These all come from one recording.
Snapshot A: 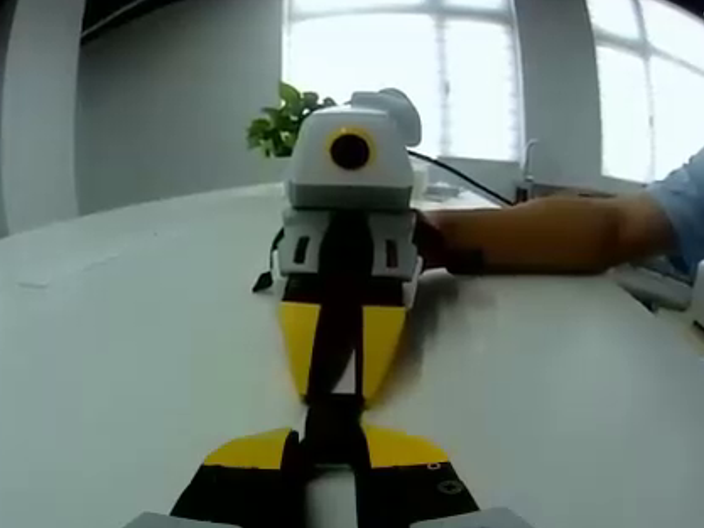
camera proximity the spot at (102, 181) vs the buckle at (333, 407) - The buckle at (333, 407)
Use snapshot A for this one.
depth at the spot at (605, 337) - 212 mm
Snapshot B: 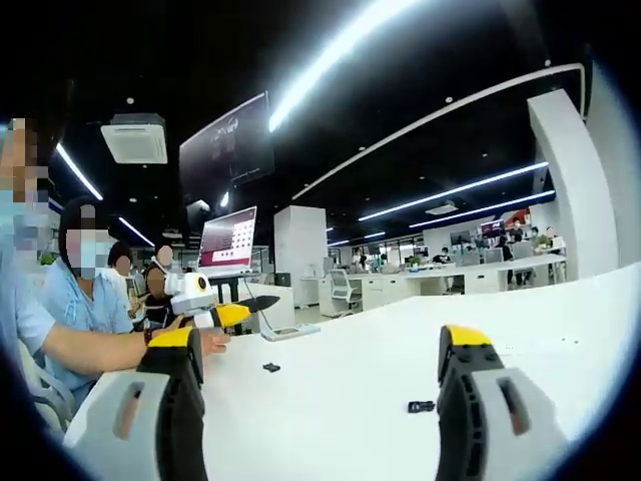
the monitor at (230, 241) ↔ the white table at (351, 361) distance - 641 mm
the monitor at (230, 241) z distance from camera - 785 mm
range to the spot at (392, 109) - 2204 mm
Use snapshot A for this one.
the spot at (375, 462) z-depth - 86 mm
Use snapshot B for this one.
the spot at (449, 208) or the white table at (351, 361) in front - The white table at (351, 361)
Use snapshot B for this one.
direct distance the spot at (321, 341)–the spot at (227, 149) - 780 mm
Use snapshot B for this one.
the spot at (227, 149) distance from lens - 757 mm
